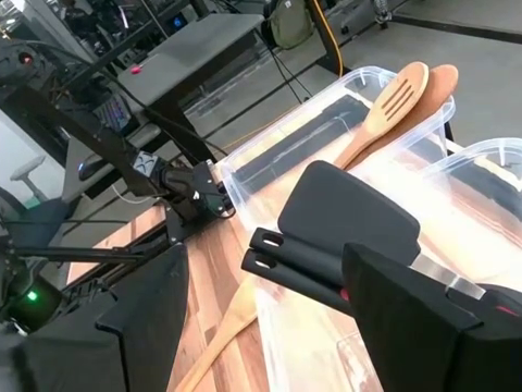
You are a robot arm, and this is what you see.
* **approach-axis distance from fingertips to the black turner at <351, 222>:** 19.2 centimeters
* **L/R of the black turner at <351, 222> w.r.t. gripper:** right
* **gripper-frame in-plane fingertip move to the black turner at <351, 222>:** right: 9.2 centimeters / down: 7.8 centimeters
